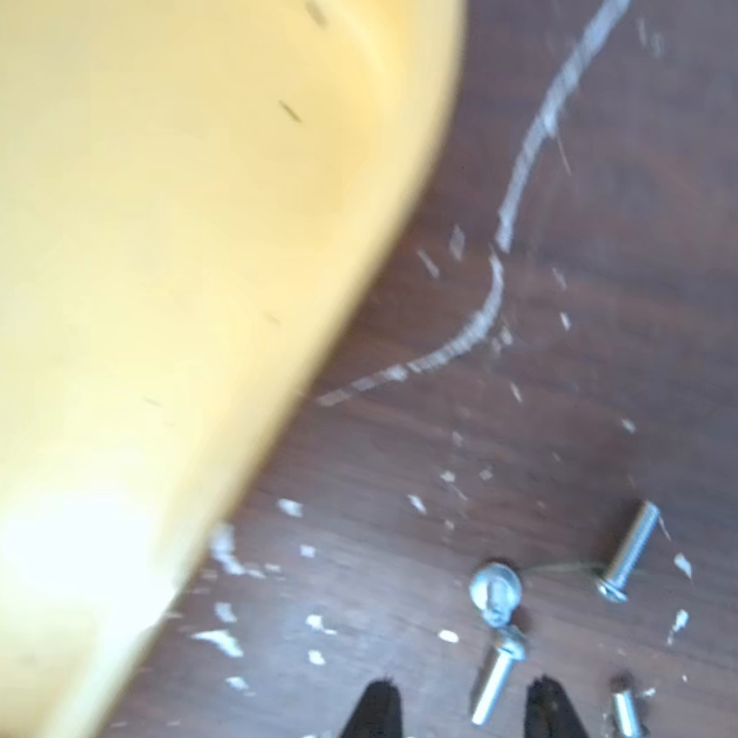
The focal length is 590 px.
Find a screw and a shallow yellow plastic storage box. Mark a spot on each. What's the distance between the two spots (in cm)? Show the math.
Screw: at (619, 569), depth ≈ 14.0 cm
Shallow yellow plastic storage box: at (14, 198), depth ≈ 13.7 cm
Offset across the image ≈ 16.4 cm
Depth offset = 14.0 − 13.7 = 0.3 cm
Distance = √(offset across the image² + depth offset²) = √(16.4² + 0.3²) = 16.4 cm
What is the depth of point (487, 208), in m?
0.138
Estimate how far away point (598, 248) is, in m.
0.138
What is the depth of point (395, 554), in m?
0.145
